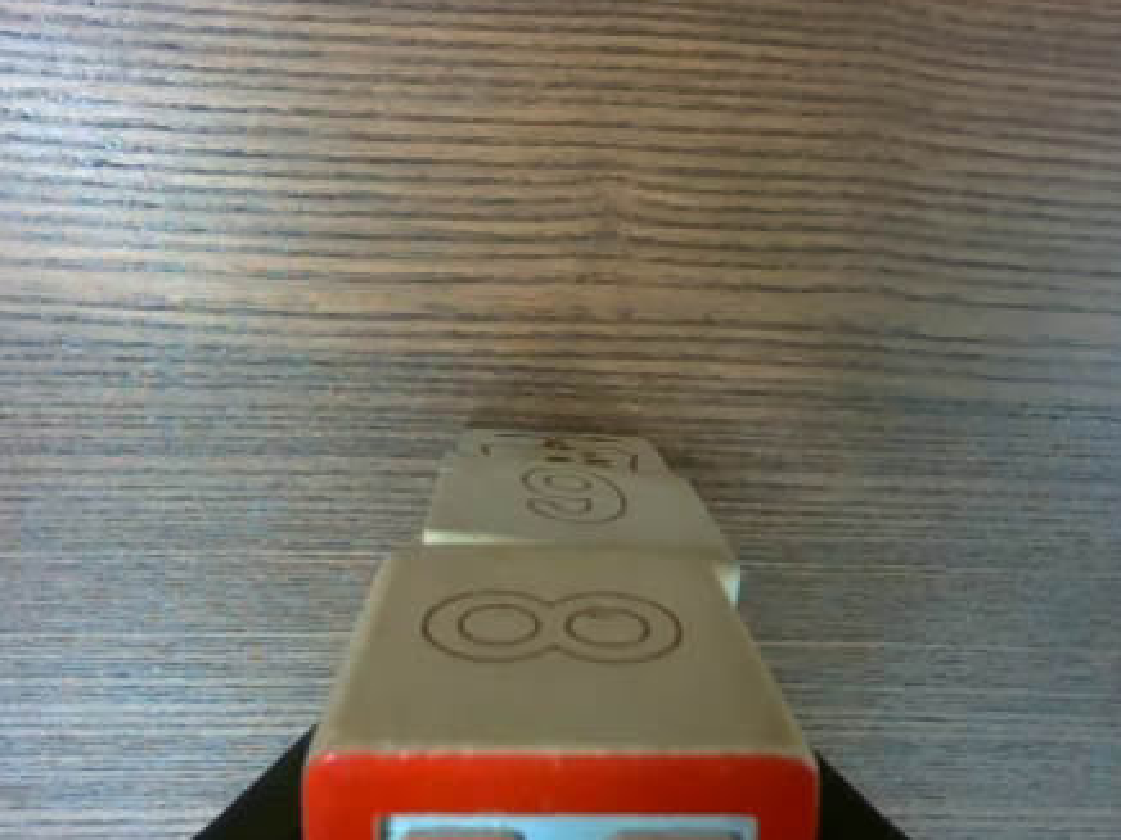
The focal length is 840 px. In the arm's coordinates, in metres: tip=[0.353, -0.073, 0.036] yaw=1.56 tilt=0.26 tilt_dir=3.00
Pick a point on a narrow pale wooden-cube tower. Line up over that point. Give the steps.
Narrow pale wooden-cube tower: pixel (559, 748)
Where the gripper would land: (541, 571)
Error right in the picture ≈ 0.000 m
Error up in the picture ≈ 0.018 m (measured in the arm's xy plane; from this camera angle, the point appears below the landing spot)
Picture right, in the arm's axes = (cos(yaw), sin(yaw)) = (cos(1.56), sin(1.56)) = (0.011, 1.000)
Picture up, in the arm's axes = (-sin(yaw), cos(yaw)) = (-1.000, 0.011)
Move = error right × picture right + error up × picture up = 0.000 × (0.011, 1.000) + 0.018 × (-1.000, 0.011) = (-0.018, 0.000) m
Target = tip + move = (0.353, -0.073) + (-0.018, 0.000) = (0.335, -0.073) m
Length of the move = √((-0.018)² + 0.000²) = 0.018 m
Lined up before the move (within 0.02 m)? 0.018 < 0.02, so yes
